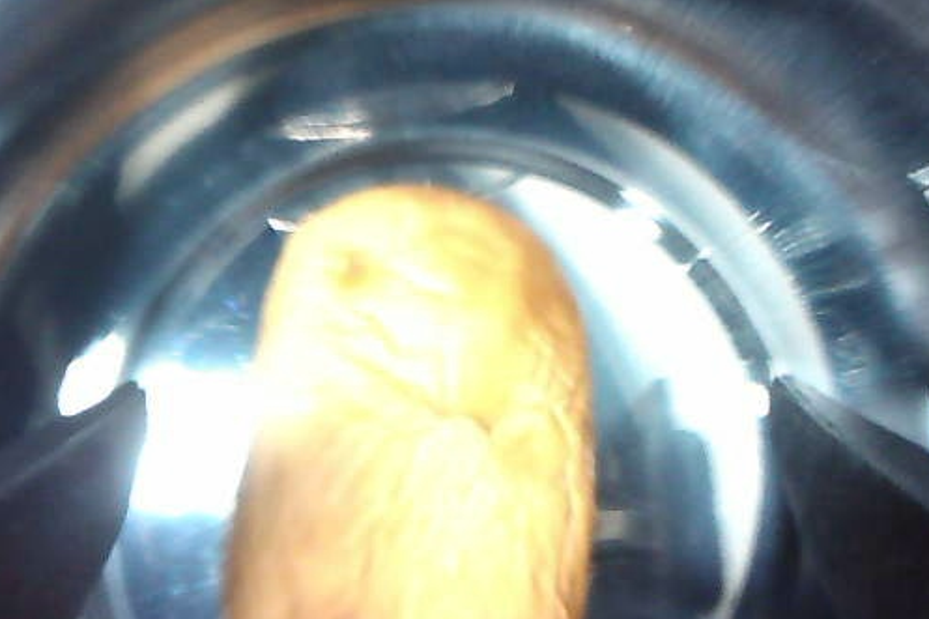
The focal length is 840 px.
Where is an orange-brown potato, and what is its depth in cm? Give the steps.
Position in the image: (415, 513)
Edges: (264, 419), (589, 419)
Apparent span = 589 - 264 = 325 px
Actual span ≈ 4.3 cm
Distance = focal length * actual span / apparent span = 840 * 4.3 / 325 = 11.1 cm
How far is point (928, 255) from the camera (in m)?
0.128
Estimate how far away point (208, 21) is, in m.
0.141
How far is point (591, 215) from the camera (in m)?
0.178
